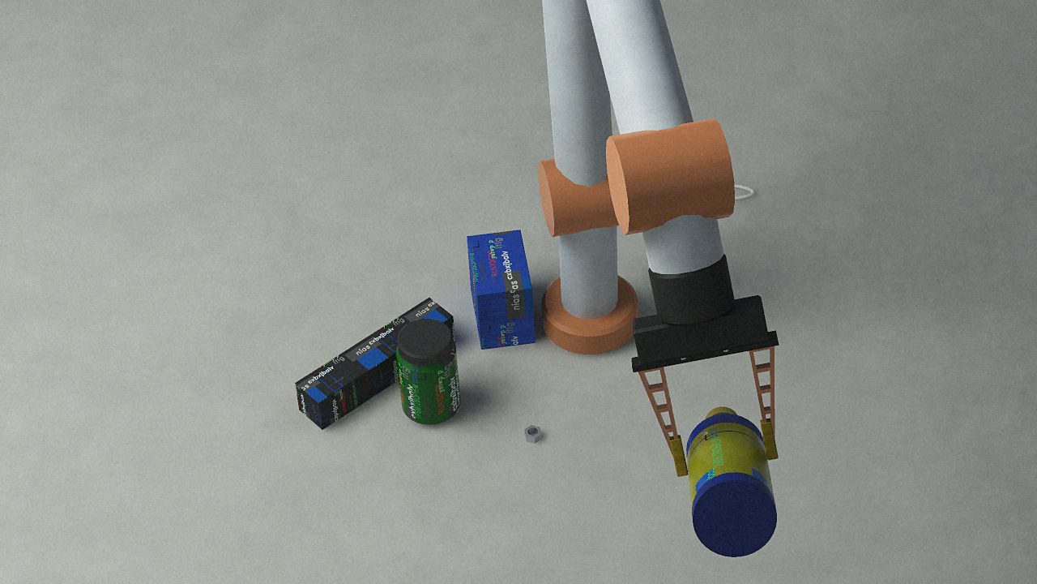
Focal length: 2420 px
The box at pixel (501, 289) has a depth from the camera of 251 cm.
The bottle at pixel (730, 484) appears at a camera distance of 186 cm.
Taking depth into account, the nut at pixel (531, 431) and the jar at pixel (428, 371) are 13 cm apart.
